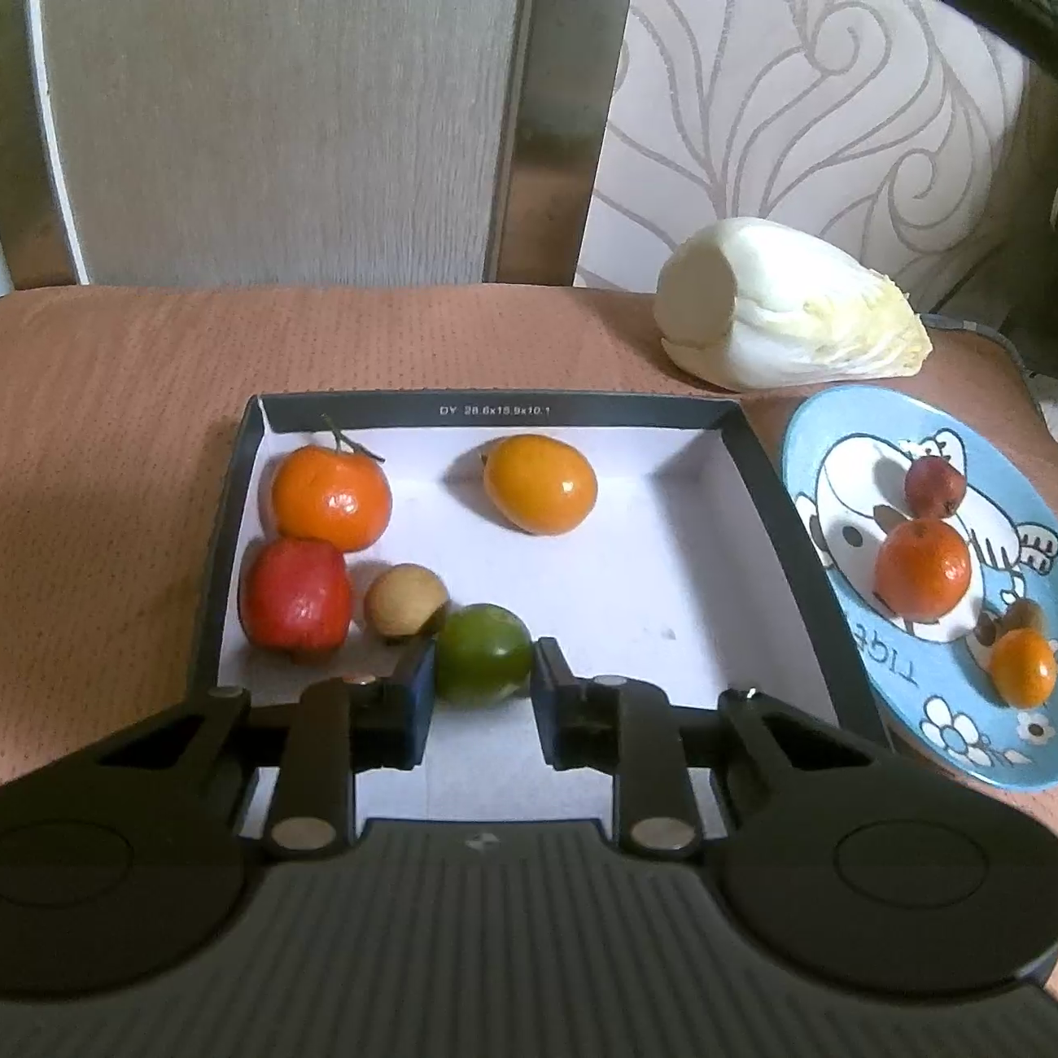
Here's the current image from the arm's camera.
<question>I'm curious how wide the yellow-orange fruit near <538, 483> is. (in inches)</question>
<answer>1.4 inches</answer>
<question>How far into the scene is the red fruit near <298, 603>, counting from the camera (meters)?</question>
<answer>0.151 meters</answer>
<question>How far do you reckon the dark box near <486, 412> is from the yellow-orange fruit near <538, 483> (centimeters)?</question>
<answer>3.0 centimeters</answer>
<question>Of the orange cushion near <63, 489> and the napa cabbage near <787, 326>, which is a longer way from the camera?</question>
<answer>the napa cabbage</answer>
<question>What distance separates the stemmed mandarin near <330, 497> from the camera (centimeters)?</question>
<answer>17.0 centimeters</answer>
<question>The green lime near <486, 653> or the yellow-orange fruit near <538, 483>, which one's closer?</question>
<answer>the green lime</answer>
